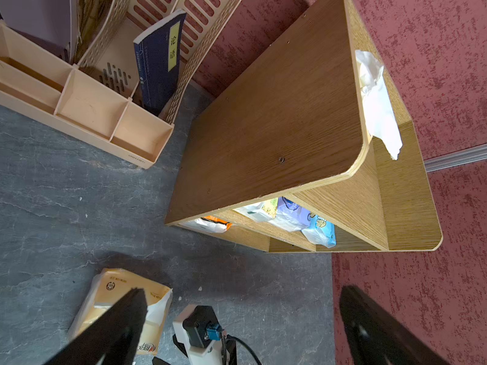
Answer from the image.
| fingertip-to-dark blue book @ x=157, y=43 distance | 15.8 in |
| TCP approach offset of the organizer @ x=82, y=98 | 12.4 in |
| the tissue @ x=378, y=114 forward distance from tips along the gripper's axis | 9.1 in |
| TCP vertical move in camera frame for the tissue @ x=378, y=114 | up |
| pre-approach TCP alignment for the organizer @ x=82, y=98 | left by 11.0 in, then up by 1.9 in |
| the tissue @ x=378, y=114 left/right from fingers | right by 7.4 in |
